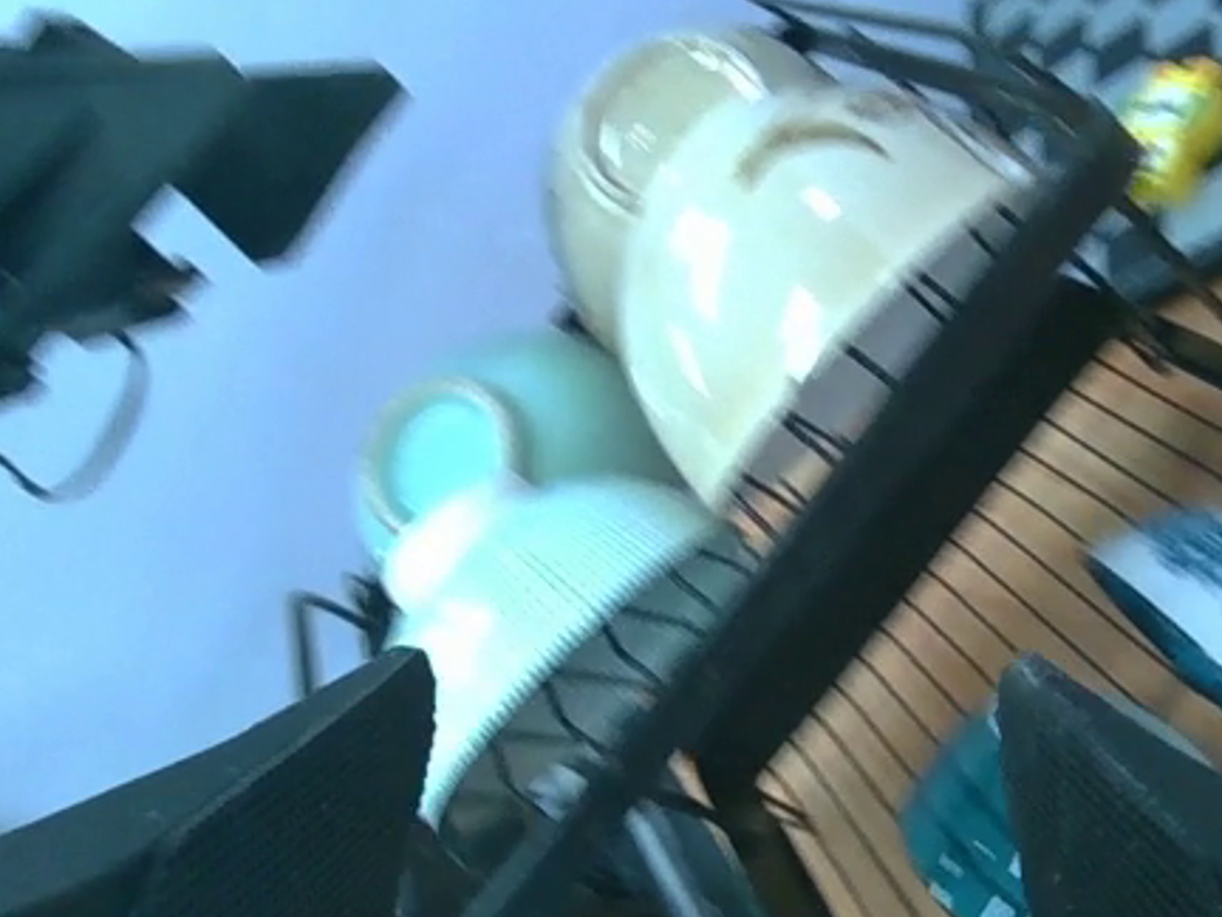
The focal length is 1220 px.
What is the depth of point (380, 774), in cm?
12.8
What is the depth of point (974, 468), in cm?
56.2
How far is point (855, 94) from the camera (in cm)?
27.7
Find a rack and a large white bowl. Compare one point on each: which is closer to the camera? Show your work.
Rack: pixel (1093, 408), depth ~ 57.3 cm
Large white bowl: pixel (827, 191), depth ~ 26.2 cm
Compare the depths: 26.2 < 57.3
Closer to the camera: large white bowl
